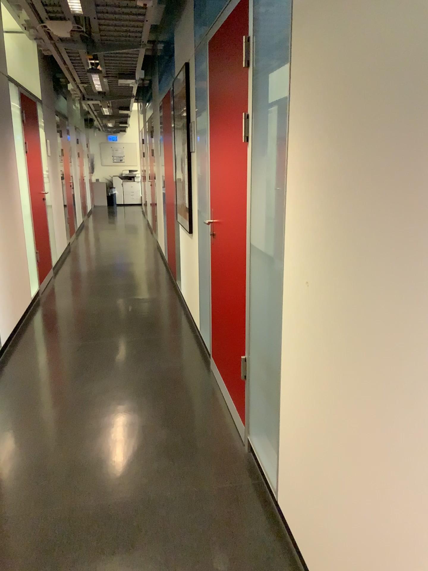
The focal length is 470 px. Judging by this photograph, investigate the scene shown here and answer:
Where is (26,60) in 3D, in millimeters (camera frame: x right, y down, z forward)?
(-1782, -2094, 4539)

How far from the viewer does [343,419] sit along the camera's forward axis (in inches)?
49.9

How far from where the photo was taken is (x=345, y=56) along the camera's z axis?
1.15 m

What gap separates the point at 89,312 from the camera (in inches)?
185

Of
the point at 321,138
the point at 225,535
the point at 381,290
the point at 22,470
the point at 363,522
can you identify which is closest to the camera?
the point at 381,290

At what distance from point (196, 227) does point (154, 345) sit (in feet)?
3.29

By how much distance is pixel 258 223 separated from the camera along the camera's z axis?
2.05 meters

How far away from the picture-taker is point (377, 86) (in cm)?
102

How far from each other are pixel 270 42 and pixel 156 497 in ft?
6.29

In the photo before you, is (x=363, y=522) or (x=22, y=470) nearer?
(x=363, y=522)

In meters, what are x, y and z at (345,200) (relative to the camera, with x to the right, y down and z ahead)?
(0.33, -0.20, 1.19)

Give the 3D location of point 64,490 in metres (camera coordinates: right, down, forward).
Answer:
(-0.66, 0.94, 2.11)

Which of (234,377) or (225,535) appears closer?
(225,535)

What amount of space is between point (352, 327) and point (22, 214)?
3757mm

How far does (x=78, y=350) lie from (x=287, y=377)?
2382 millimetres

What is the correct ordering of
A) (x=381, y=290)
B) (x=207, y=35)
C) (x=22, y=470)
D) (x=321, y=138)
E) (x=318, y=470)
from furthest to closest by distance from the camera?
(x=207, y=35) > (x=22, y=470) > (x=318, y=470) > (x=321, y=138) > (x=381, y=290)

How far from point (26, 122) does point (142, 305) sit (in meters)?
2.12

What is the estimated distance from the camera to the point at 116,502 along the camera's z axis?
6.71ft

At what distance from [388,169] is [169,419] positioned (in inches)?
82.2

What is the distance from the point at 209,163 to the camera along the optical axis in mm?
2842

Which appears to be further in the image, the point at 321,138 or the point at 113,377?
the point at 113,377

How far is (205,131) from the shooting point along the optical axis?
297 cm

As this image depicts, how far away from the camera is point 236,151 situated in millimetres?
2502
